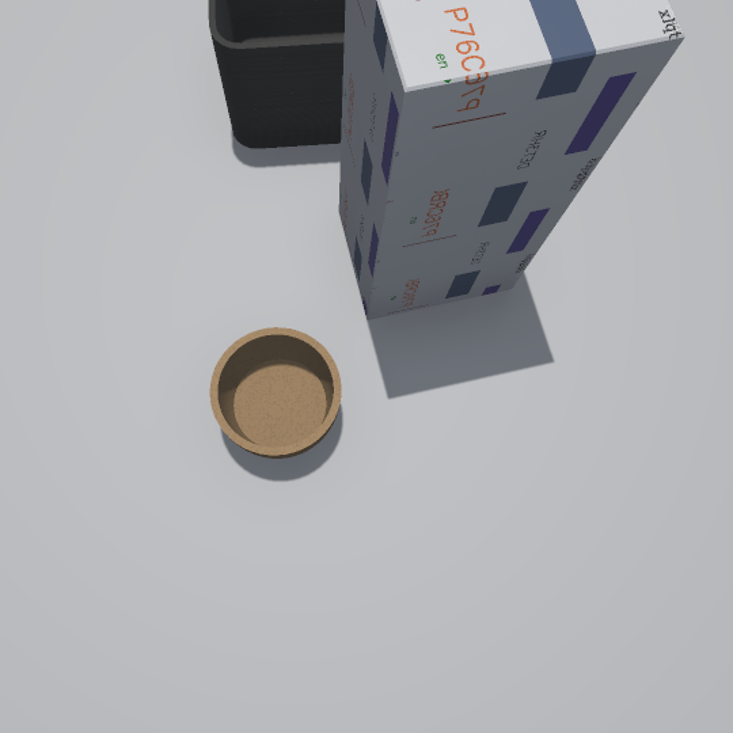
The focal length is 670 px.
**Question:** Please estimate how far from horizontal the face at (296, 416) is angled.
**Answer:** 0°.

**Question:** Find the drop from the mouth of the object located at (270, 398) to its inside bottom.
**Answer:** 3.1 centimetres.

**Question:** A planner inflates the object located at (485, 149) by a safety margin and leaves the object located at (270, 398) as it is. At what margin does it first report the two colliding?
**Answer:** 3.5 centimetres.

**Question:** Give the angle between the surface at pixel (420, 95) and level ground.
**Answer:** 89°.

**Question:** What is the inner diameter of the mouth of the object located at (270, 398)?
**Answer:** 5.7 centimetres.

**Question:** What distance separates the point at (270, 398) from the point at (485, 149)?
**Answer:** 17.9 centimetres.

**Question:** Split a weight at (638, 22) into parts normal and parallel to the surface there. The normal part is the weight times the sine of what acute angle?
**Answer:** 90°.

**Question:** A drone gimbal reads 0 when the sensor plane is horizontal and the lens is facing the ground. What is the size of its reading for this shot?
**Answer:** 16°.

